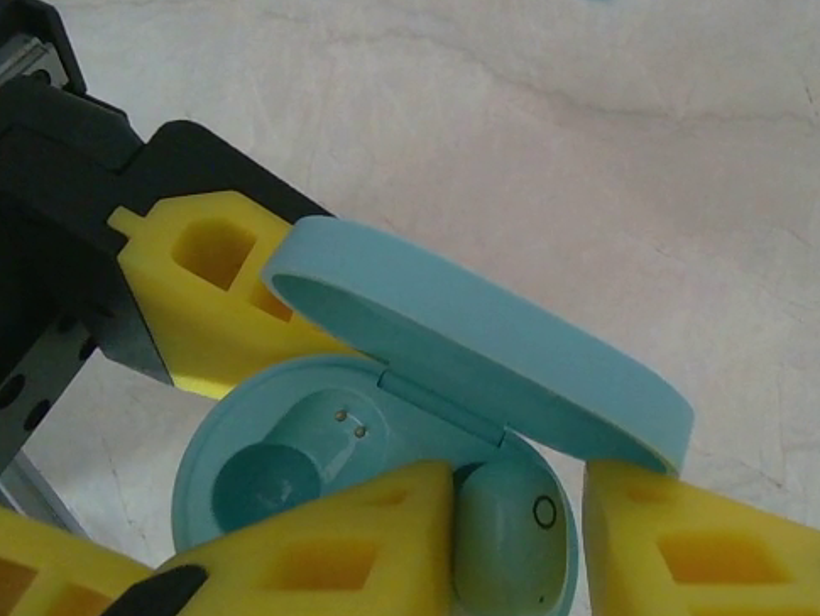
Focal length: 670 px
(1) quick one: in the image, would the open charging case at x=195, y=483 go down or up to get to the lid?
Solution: up
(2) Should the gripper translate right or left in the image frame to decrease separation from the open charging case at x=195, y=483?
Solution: left
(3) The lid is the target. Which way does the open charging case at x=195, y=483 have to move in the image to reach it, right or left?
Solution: right
